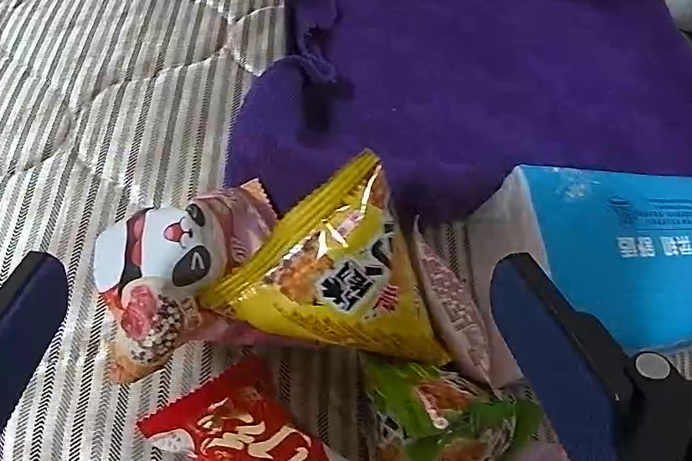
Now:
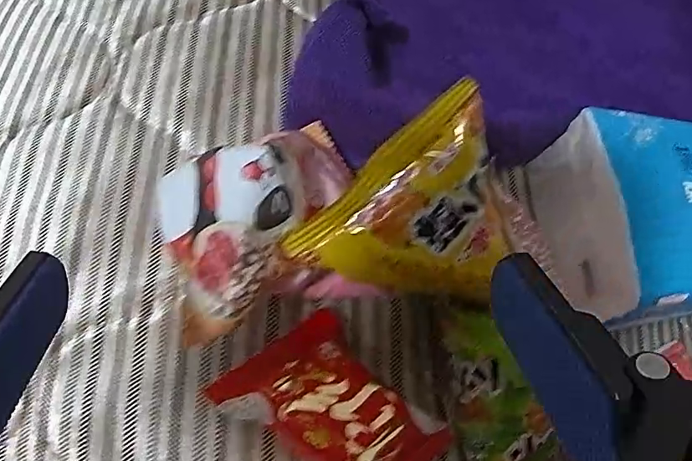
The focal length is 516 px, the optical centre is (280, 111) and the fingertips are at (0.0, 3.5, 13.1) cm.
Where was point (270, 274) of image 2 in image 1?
[188, 325]
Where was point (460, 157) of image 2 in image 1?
[364, 224]
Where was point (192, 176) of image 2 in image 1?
[123, 234]
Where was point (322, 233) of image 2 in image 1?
[237, 288]
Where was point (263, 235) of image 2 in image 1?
[182, 290]
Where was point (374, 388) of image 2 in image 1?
[291, 431]
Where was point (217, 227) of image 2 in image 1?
[141, 281]
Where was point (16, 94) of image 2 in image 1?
out of view
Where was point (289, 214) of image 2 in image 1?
[207, 271]
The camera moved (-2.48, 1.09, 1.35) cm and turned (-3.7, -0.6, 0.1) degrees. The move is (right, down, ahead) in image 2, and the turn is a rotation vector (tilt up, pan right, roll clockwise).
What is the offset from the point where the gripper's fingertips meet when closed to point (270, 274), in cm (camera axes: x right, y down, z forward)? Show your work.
Match in image 1: (188, 325)
Lens distortion: too large to triangulate
Depth by eye ≈ 14.4 cm
Right of the camera ≈ -0.3 cm
Down from the camera ≈ 4.7 cm
Offset = (right, down, depth) - fingertips = (-0.3, 4.7, 14.4) - (0.0, 3.5, 13.1) = (-0.3, 1.2, 1.3) cm
Between the fingers? maybe
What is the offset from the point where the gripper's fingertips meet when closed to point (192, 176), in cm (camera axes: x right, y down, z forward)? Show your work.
Match in image 1: (123, 234)
Lens distortion: too large to triangulate
Depth by eye ≈ 15.6 cm
Right of the camera = (x - centre x) × depth / focal length = (192 - 280) × 15.6 / 516 = -2.7 cm
Down from the camera = (y - centre y) × depth / focal length = (176 - 111) × 15.6 / 516 = 2.0 cm
Offset = (right, down, depth) - fingertips = (-2.7, 2.0, 15.6) - (0.0, 3.5, 13.1) = (-2.7, -1.5, 2.5) cm
Between the fingers? no
